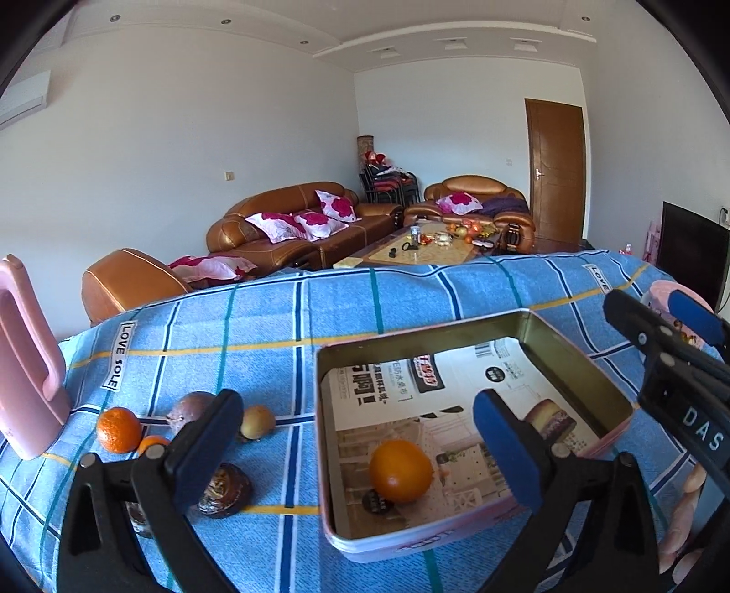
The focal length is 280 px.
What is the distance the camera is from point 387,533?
0.393 feet

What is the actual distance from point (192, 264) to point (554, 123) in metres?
4.493

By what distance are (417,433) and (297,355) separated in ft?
0.426

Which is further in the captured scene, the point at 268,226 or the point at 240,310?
the point at 268,226

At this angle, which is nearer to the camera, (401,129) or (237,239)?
(237,239)

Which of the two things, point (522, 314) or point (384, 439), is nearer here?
point (384, 439)

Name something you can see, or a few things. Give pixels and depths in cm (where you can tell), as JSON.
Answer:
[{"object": "tin tray", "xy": [621, 402]}, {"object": "orange", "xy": [400, 469], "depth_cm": 12.9}, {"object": "blue checked cloth", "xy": [274, 328], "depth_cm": 26.8}, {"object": "dark purple fruit", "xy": [189, 408], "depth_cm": 16.0}, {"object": "tangerine", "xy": [118, 429]}, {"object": "yellowish fruit", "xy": [258, 422], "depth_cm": 18.3}]

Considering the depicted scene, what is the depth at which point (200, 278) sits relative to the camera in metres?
1.160

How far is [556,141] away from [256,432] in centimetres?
449.0

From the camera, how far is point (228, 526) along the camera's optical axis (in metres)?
0.122

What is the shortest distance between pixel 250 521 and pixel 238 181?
2.808 m

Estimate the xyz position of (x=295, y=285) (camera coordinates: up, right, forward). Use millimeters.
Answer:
(28, -65, 292)

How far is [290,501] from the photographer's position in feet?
0.466

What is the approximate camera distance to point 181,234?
1945mm

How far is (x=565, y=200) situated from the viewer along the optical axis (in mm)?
2930

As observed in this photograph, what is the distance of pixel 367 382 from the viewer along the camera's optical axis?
22.5cm

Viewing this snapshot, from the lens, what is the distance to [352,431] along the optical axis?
0.191 m

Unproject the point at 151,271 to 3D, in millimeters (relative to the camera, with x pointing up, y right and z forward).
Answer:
(153, -782, 844)
